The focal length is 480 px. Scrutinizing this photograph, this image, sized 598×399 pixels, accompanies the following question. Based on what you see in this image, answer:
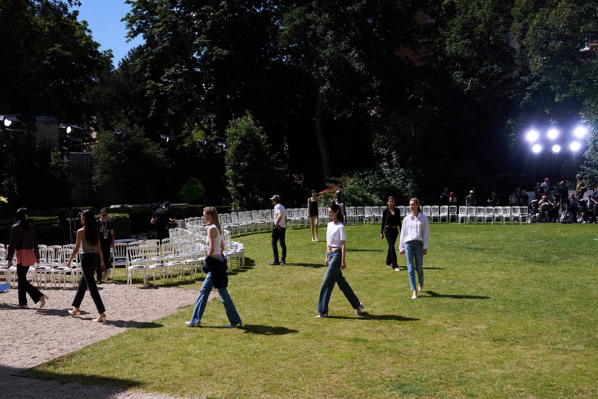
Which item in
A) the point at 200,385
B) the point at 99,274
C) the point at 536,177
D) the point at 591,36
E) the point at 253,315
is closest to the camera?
the point at 200,385

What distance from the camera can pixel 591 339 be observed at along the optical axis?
6.59m

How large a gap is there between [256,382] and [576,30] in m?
25.5

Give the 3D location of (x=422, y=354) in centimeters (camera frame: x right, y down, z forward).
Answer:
(156, 196, 613)

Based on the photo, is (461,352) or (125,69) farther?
(125,69)

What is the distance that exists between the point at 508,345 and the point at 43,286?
10055mm

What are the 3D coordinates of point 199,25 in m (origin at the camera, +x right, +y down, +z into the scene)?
(-7.18, -12.48, 34.84)

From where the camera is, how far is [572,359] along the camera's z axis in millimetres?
5867

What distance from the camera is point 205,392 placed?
204 inches

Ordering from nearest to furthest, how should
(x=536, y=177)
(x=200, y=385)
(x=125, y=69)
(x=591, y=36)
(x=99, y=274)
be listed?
(x=200, y=385)
(x=99, y=274)
(x=591, y=36)
(x=536, y=177)
(x=125, y=69)

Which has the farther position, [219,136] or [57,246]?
[219,136]

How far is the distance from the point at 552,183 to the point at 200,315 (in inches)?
1154

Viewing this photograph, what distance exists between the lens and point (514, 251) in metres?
14.8

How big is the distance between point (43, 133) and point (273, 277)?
91.7ft

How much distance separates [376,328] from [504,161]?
99.7 ft

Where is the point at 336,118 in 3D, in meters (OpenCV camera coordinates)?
(2.61, -5.61, 33.53)

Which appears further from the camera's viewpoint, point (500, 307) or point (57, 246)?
point (57, 246)

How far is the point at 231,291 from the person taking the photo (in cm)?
1020

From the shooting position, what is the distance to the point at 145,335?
718cm

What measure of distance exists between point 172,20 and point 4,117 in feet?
70.2

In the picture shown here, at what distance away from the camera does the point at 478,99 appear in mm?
32000

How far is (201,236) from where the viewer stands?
45.9 ft

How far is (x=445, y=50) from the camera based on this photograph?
32.7 m
